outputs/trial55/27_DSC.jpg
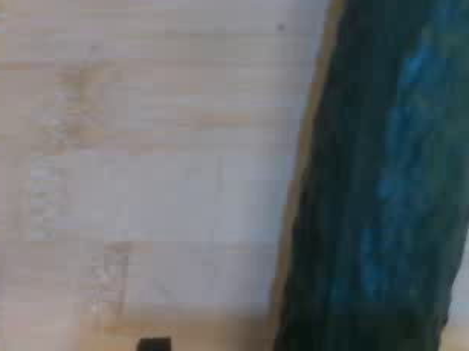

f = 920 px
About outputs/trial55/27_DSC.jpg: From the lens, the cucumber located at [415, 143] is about 7.7 inches away.
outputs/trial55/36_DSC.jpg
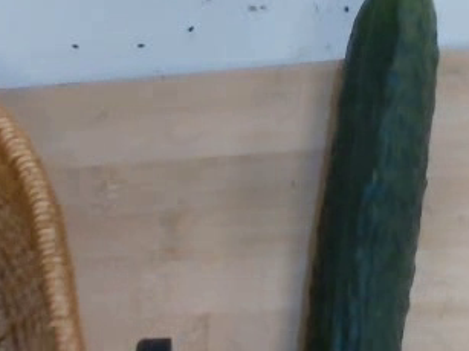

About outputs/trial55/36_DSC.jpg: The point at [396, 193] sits 14.0 inches from the camera.
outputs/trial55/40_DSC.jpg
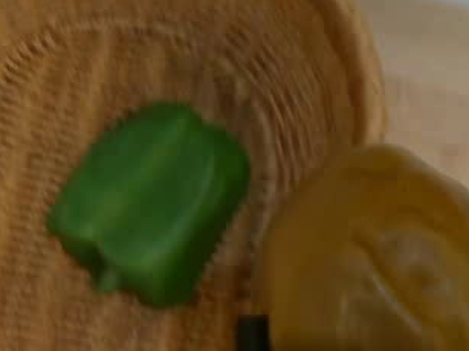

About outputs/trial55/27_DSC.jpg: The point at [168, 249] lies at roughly 9.3 inches from the camera.
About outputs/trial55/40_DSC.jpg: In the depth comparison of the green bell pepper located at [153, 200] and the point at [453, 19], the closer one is the green bell pepper located at [153, 200].
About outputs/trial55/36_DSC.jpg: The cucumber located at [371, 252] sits 13.6 inches from the camera.
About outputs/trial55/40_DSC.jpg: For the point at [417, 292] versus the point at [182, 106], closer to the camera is the point at [417, 292].
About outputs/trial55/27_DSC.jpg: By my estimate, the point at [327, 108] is 8.3 inches from the camera.
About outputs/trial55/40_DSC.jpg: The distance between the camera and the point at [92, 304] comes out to 16.7 inches.
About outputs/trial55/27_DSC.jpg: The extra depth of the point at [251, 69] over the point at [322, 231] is 1.7 inches.
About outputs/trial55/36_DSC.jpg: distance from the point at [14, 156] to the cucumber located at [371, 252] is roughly 5.4 inches
